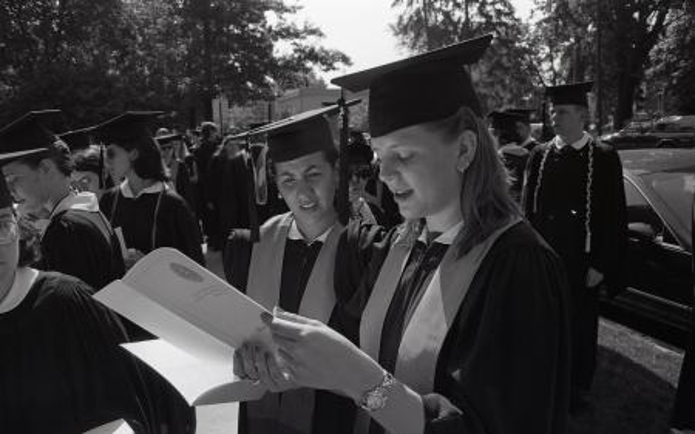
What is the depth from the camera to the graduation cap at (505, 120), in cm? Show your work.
Opposite edges: (489, 116), (522, 117)
True size across the line of sight ≈ 36.9 cm
Size in pixels = √((522 − 489)² + (117 − 116)²) = 33 px
Focal length ≈ 610 px
Distance from the camera = focal length × true size ÷ size in pixels = 610 × 36.9 ÷ 33 = 682.1 cm
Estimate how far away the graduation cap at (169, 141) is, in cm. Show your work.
Opposite edges: (156, 142), (183, 135)
True size across the line of sight ≈ 30.6 cm
Size in pixels = √((183 − 156)² + (142 − 135)²) = 28 px
Distance from the camera = focal length × true size ÷ size in pixels = 610 × 30.6 ÷ 28 = 666.6 cm
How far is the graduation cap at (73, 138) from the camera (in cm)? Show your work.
Opposite edges: (59, 136), (90, 129)
True size across the line of sight ≈ 27.1 cm
Size in pixels = √((90 − 59)² + (136 − 129)²) = 32 px
Distance from the camera = focal length × true size ÷ size in pixels = 610 × 27.1 ÷ 32 = 516.6 cm
